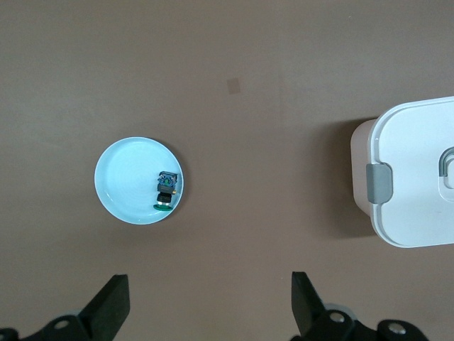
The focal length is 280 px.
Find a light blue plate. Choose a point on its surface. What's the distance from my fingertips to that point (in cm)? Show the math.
Where the fingertips would meet: at (212, 277), depth ≈ 16.4 cm
Light blue plate: at (130, 166), depth ≈ 57.9 cm
Ahead = object depth - fingertip depth = 57.9 - 16.4 = 41.5 cm
Right of the fingertips ≈ -19.9 cm
Down from the fingertips ≈ -7.7 cm
Distance = √(ahead² + right² + down²) = √(41.5² + (-19.9)² + (-7.7)²) = 46.7 cm
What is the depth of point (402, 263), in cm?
61.6
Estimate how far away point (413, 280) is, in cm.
62.1
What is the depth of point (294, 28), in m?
0.540
